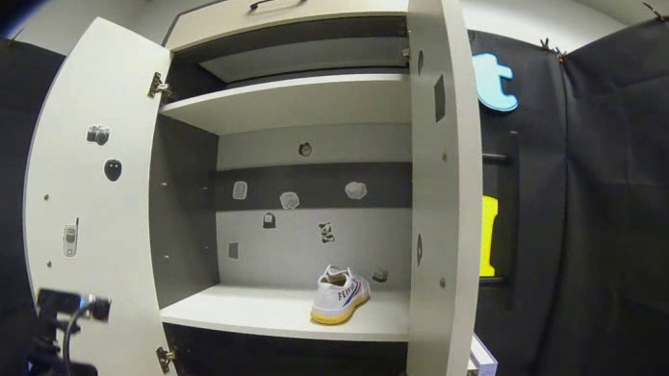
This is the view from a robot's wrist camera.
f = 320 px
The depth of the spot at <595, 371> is 579mm.
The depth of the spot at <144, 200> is 483mm.
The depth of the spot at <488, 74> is 999mm.
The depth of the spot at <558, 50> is 1004mm.
